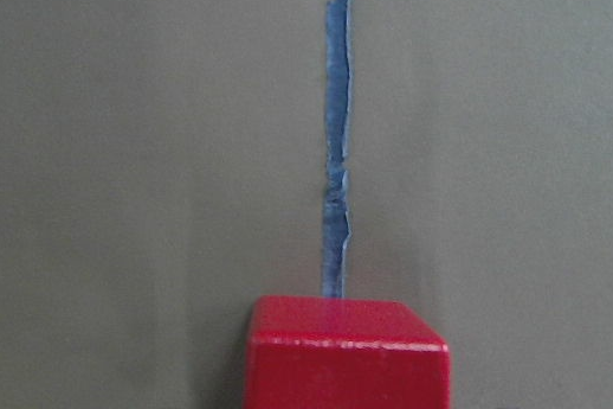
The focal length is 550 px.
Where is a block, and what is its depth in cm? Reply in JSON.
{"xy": [320, 352], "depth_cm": 13.5}
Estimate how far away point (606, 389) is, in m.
0.18
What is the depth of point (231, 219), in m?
0.18
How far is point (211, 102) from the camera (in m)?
0.19
